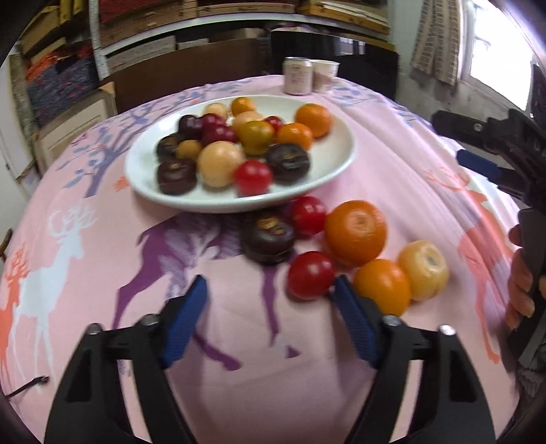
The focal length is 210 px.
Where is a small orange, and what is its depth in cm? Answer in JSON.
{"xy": [382, 281], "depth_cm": 10.2}
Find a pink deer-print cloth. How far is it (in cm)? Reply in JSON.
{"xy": [270, 369], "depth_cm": 9.9}
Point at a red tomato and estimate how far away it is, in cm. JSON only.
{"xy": [311, 273], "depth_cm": 11.4}
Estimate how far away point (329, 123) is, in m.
0.224
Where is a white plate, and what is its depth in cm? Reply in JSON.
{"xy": [330, 154], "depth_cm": 21.0}
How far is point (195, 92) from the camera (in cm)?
43.8
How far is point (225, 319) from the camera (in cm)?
11.9
